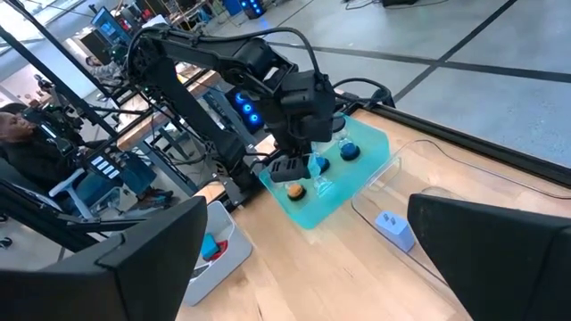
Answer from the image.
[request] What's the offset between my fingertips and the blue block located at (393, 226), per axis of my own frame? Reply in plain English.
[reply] Move 154 mm to the right, 194 mm down and 275 mm forward.
